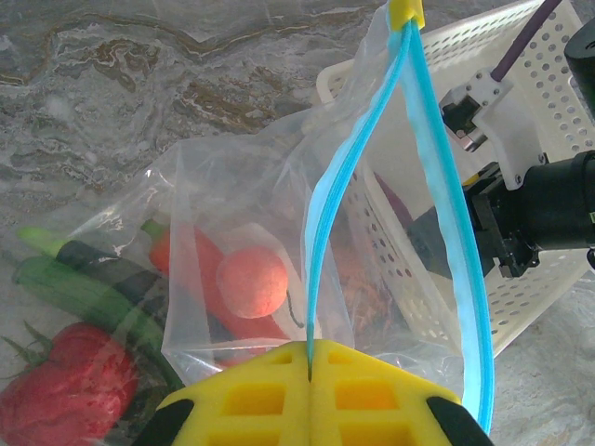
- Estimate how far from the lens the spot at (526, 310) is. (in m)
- 0.301 meters.
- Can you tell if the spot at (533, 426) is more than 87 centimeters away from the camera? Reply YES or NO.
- NO.
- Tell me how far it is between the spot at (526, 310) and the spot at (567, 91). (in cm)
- 29.2 centimeters.
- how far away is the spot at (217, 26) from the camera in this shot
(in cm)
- 34.6 centimeters.
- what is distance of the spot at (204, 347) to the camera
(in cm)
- 25.1 centimeters.
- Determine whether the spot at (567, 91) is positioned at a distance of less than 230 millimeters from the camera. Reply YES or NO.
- NO.
